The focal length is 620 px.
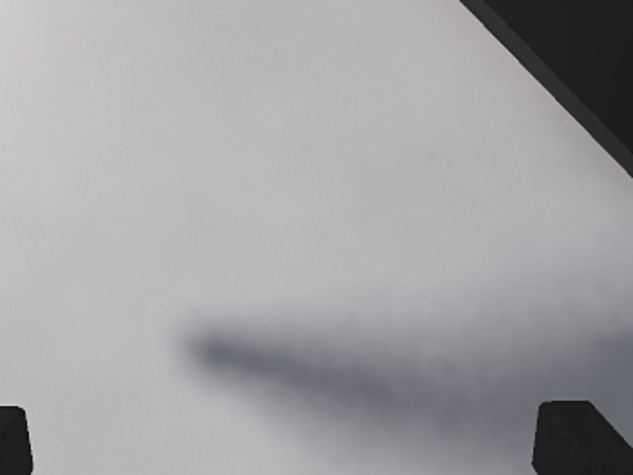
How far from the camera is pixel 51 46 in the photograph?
13.7cm

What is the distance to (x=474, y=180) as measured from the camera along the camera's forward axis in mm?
154

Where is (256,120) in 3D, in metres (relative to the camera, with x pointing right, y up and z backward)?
(-0.014, 0.027, -0.145)

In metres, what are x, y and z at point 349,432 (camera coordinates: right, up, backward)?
(0.009, -0.054, -0.173)

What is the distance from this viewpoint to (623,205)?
6.25 inches

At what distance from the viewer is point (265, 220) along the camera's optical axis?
15.3 centimetres

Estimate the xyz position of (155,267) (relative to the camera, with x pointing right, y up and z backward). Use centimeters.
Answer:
(-4.1, -0.8, -15.4)

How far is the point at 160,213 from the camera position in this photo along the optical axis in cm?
15.0

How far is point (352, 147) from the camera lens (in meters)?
0.15

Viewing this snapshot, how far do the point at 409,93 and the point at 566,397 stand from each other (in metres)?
0.09

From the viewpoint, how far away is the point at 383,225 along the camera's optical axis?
155mm

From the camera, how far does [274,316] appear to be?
0.527 ft

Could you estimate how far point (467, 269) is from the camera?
161mm
